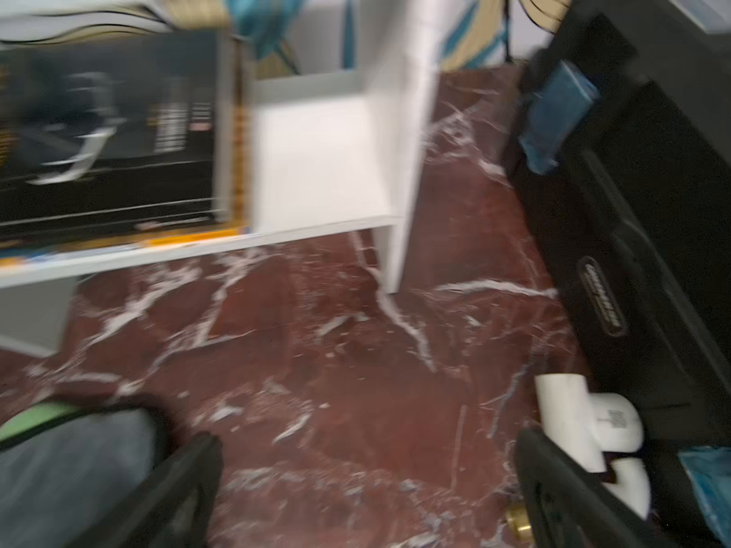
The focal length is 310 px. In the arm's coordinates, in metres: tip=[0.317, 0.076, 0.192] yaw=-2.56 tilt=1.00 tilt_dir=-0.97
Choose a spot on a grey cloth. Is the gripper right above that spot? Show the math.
Grey cloth: at (33, 493)
Where the gripper would land: (376, 460)
Offset right in the image ≈ -0.247 m
Offset up in the image ≈ -0.023 m
Image right, in the arm's axes = (cos(yaw), sin(yaw)) = (cos(-2.56), sin(-2.56)) = (-0.836, -0.549)
Image up, in the arm's axes = (-sin(yaw), cos(yaw)) = (0.549, -0.836)
Move = offset right × image right + offset up × image up = -0.247 × (-0.836, -0.549) + (-0.023) × (0.549, -0.836) = (0.194, 0.155) m
Goal = tip + move = (0.317, 0.076) + (0.194, 0.155) = (0.511, 0.231) m
Length of the move = √(0.194² + 0.155²) = 0.248 m
Lined up (within 0.02 m)? 0.248 ≥ 0.02, so no
